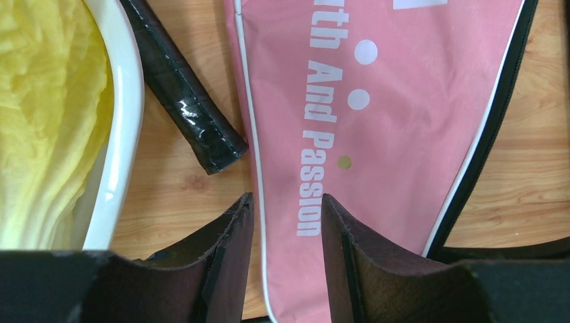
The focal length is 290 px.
(1) The racket handle would fall on which page of a book spread, right or left, if the image is printed mirrored?
Solution: right
(2) Which way, left or right, should a helper shove the racket handle, as seen by the camera, so the gap between it and the gripper shrinks?
Solution: right
